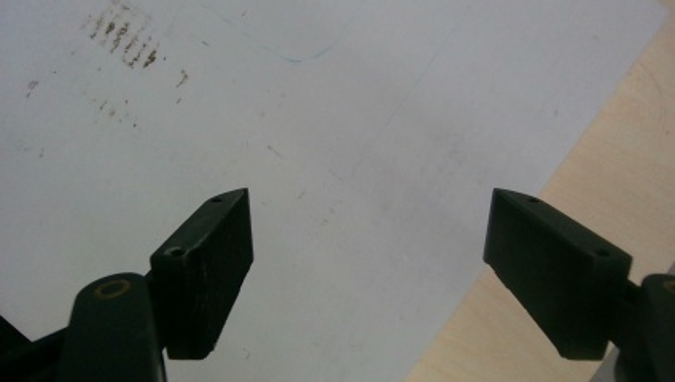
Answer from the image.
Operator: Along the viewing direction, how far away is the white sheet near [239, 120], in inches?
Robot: ~11 inches.
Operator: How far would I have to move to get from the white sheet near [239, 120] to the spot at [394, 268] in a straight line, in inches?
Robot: ~7 inches.
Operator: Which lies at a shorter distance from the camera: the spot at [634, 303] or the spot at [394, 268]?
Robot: The spot at [634, 303].
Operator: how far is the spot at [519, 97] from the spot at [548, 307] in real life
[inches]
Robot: ~9 inches.
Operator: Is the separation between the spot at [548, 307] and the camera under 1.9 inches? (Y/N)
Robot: N.
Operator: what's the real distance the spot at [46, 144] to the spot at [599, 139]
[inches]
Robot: ~18 inches.
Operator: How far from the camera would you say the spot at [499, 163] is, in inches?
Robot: ~10 inches.
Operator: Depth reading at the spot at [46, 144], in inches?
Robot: ~11 inches.
